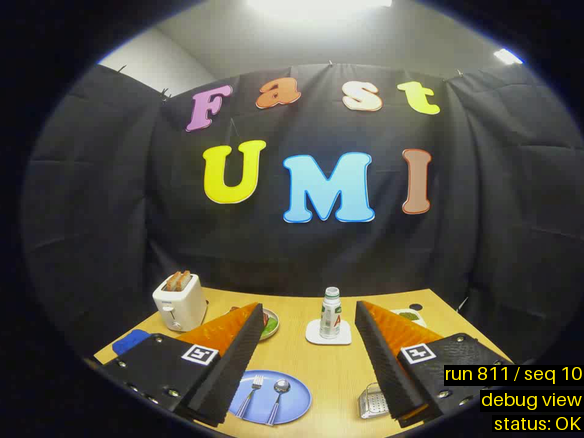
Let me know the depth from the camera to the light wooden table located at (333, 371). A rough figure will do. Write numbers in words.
Thirteen inches.
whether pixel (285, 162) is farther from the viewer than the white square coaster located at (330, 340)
Yes.
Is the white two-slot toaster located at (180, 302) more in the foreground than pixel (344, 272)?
Yes.
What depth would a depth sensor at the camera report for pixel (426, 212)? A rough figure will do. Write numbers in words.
Twenty-eight inches.
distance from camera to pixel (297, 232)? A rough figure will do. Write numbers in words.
Thirty-one inches.
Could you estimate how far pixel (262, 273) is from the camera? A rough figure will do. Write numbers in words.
Thirty-three inches.
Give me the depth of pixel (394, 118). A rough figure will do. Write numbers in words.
Twenty-nine inches.
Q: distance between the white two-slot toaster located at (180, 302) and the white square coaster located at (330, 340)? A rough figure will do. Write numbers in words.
Eighteen inches.
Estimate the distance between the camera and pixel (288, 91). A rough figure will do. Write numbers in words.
Thirty-four inches.
